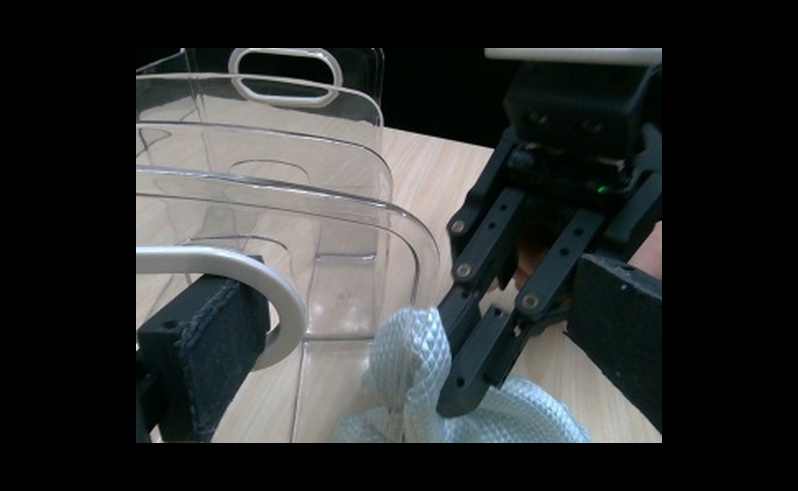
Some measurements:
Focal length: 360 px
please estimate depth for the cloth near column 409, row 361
112 mm

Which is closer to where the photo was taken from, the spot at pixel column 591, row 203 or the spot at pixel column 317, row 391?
the spot at pixel column 591, row 203

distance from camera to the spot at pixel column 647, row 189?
129 mm

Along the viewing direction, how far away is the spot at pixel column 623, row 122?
111 mm

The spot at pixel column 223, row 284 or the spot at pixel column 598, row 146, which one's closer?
the spot at pixel column 223, row 284

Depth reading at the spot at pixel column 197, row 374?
62 mm

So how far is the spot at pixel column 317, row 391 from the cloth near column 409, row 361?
101 mm

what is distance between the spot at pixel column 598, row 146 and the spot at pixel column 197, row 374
138 mm

